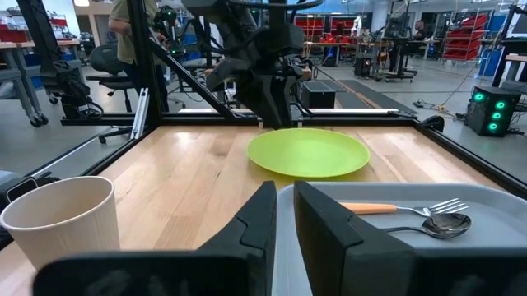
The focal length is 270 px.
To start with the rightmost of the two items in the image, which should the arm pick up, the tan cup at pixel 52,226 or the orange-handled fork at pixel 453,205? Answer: the orange-handled fork
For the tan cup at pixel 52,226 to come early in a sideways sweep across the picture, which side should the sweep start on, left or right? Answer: left
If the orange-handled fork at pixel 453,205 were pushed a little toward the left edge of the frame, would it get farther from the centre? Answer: no
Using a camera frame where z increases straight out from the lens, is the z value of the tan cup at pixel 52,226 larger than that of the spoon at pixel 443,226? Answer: no
